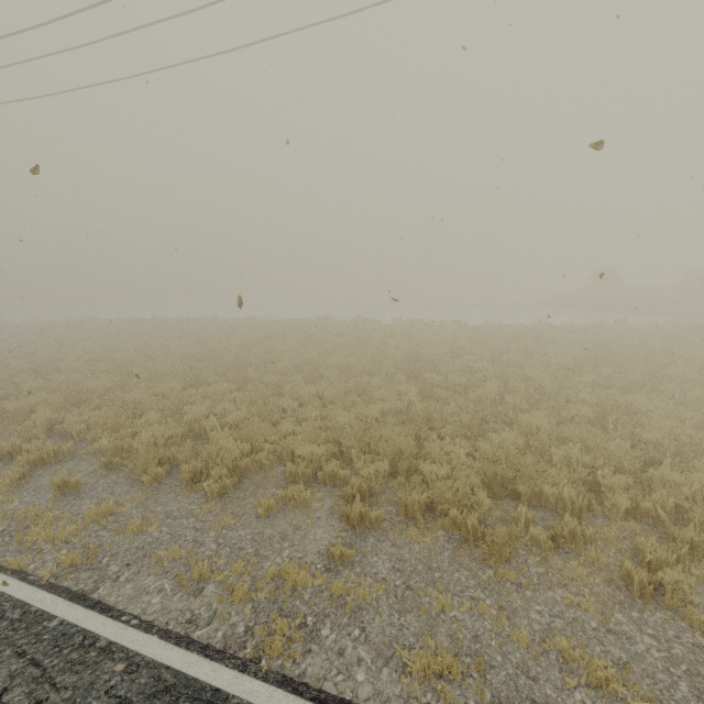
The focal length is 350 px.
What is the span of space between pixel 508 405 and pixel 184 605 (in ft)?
24.3

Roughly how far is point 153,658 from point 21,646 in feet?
4.55

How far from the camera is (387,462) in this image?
589 centimetres

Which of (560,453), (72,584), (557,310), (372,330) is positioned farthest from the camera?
(557,310)

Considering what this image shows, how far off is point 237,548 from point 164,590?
92cm

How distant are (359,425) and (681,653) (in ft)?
16.3

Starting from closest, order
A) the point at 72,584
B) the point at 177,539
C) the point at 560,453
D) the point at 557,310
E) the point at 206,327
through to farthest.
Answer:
the point at 72,584, the point at 177,539, the point at 560,453, the point at 206,327, the point at 557,310

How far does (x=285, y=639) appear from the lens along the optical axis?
342cm

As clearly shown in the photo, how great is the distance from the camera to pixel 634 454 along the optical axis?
6.30 metres

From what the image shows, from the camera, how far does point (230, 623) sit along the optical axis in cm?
374

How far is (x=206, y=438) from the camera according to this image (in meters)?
8.43

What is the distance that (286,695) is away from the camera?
117 inches

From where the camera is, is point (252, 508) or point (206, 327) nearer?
point (252, 508)

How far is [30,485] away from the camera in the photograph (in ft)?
21.4

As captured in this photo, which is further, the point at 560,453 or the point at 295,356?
the point at 295,356

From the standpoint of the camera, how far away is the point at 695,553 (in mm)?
4184

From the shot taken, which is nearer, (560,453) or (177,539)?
(177,539)

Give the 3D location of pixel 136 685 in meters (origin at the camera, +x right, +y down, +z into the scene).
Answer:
(-1.88, 2.92, 3.08)

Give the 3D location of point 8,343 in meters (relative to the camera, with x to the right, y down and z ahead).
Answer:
(-19.88, -0.48, 20.36)

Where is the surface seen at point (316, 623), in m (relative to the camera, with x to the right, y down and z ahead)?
(-0.38, 2.87, 3.72)

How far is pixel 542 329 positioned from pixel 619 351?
4226 millimetres
